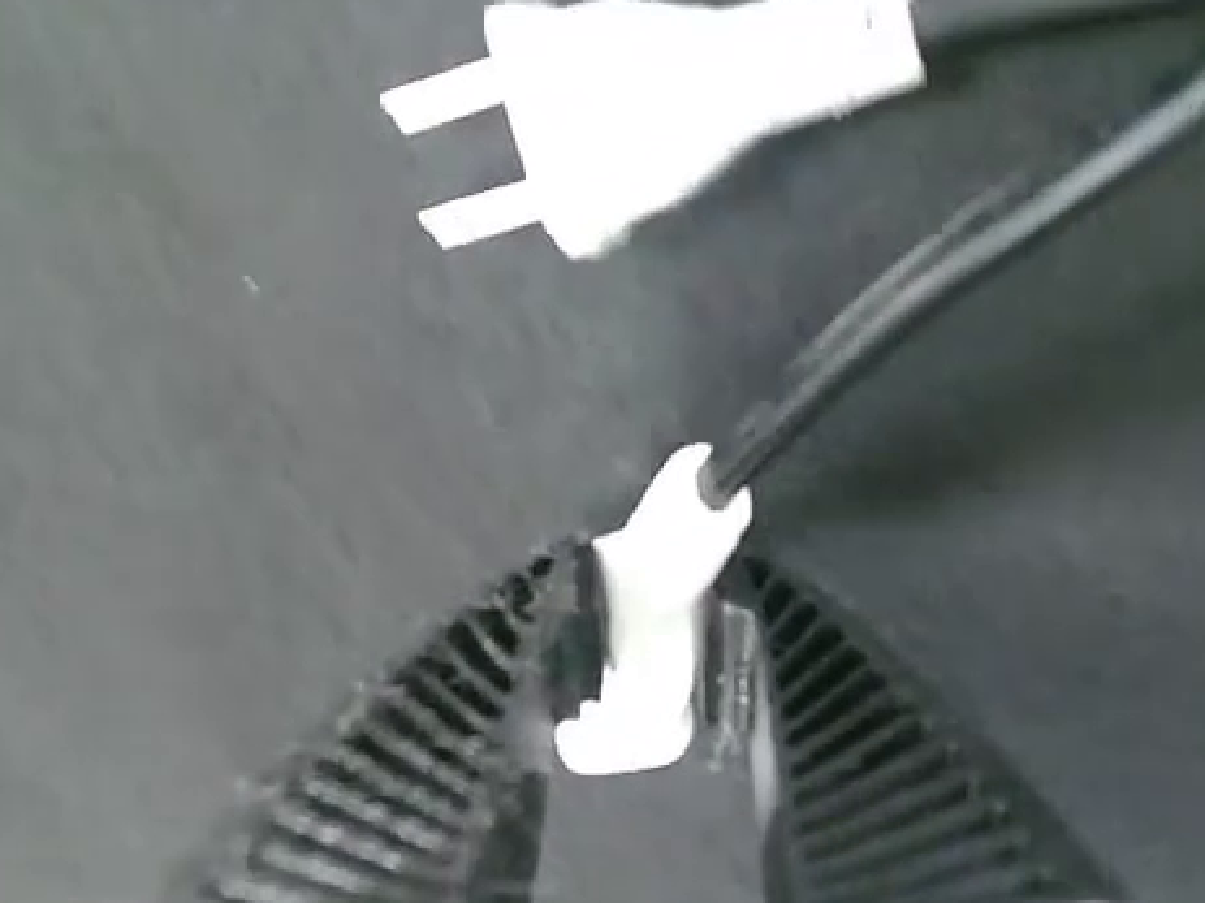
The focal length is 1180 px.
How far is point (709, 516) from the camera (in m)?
0.125
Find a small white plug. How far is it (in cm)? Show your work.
Position in the image: (633, 97)
Endpoints: (645, 1), (662, 208)
Size in pixels = √((662 - 645)² + (208 - 1)²) = 208 px
Real size ≈ 2.0 cm
Depth = focal length · real size / size in pixels = 1180 · 2.0 / 208 = 11.3 cm
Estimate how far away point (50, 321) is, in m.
0.157
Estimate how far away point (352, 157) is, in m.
0.139
